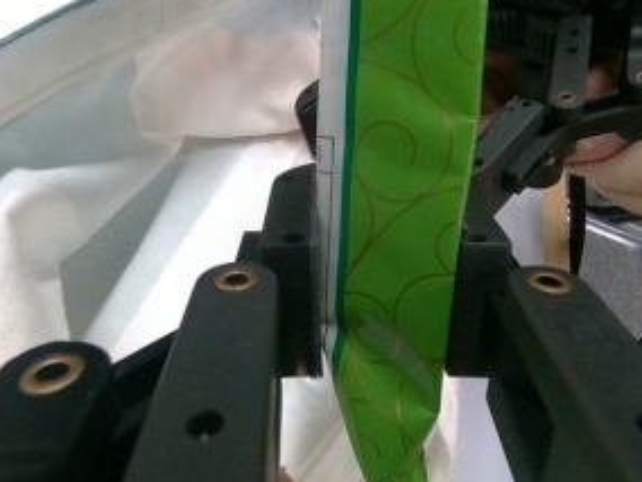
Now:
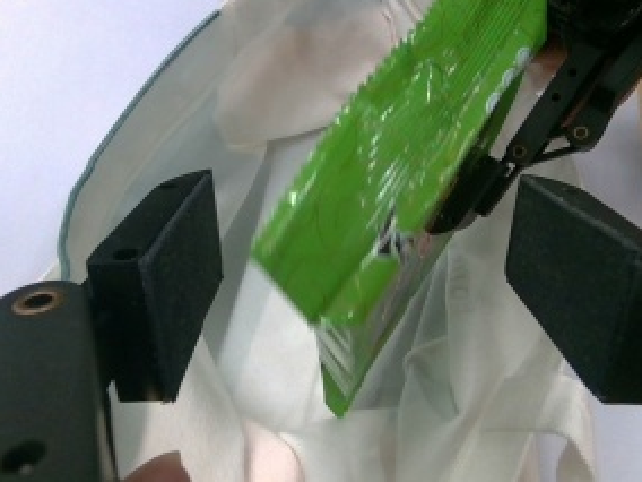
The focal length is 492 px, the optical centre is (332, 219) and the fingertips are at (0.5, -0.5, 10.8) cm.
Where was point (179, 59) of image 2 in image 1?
[95, 6]
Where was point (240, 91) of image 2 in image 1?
[161, 74]
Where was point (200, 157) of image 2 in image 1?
[104, 130]
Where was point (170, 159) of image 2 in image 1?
[67, 115]
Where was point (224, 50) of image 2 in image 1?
[149, 20]
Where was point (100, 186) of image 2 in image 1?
out of view
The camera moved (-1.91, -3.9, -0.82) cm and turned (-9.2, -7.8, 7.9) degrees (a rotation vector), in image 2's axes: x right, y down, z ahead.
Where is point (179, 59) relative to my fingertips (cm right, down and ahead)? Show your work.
Match in image 1: (95, 6)
Lens distortion: small
With the camera's turn undone = (95, 6) rotated by (9.2, 7.8, -7.9) degrees = (125, -47)
Parallax in y = -47 - 59 = -106 px
Pixels from centre = -47 - 219 = -266 px
Depth = (focal length · move down - pixels from centre · move ahead) / parallax = (492 · (-3.9) - (-266) · (-0.82)) / (-106) = (-1918.8 - 218.12) / (-106) = -2136.92 / (-106) = 20.2 cm
Right of the camera = (x - centre x) · depth / focal length = (179 - 332) · 20.2 / 492 = -6.3 cm
Down from the camera = (y - centre y) · depth / focal length = (59 - 219) · 20.2 / 492 = -6.6 cm
Offset = (right, down, depth) - fingertips = (-6.3, -6.6, 20.2) - (0.5, -0.5, 10.8) = (-6.8, -6.1, 9.4) cm
Between the fingers? no
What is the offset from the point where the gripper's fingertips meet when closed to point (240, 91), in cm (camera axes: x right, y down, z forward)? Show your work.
Match in image 1: (161, 74)
Lens distortion: small
With the camera's turn undone = (161, 74) rotated by (9.2, 7.8, -7.9) degrees = (202, 13)
Parallax in y = 13 - 91 = -78 px
Pixels from centre = 13 - 219 = -206 px
Depth = (focal length · move down - pixels from centre · move ahead) / parallax = (492 · (-3.9) - (-206) · (-0.82)) / (-78) = (-1918.8 - 168.92) / (-78) = -2087.72 / (-78) = 26.8 cm
Right of the camera = (x - centre x) · depth / focal length = (240 - 332) · 26.8 / 492 = -5.0 cm
Down from the camera = (y - centre y) · depth / focal length = (91 - 219) · 26.8 / 492 = -7.0 cm
Offset = (right, down, depth) - fingertips = (-5.0, -7.0, 26.8) - (0.5, -0.5, 10.8) = (-5.5, -6.5, 16.0) cm
Between the fingers? no
